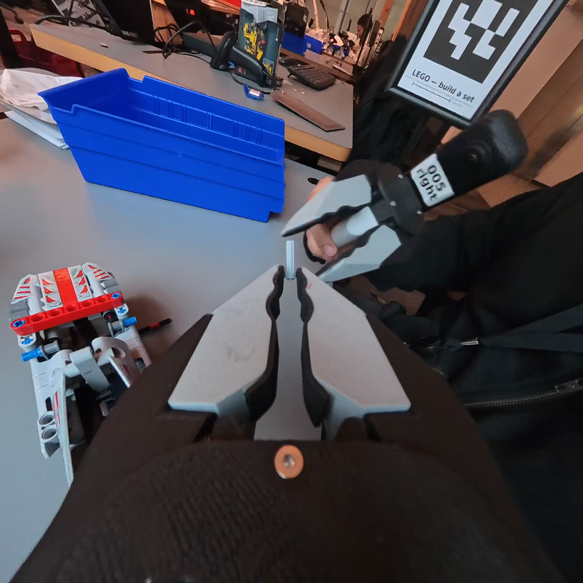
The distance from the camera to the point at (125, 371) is 6.1 in.
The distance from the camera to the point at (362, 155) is 43.2 in.
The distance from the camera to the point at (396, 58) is 42.8 in.
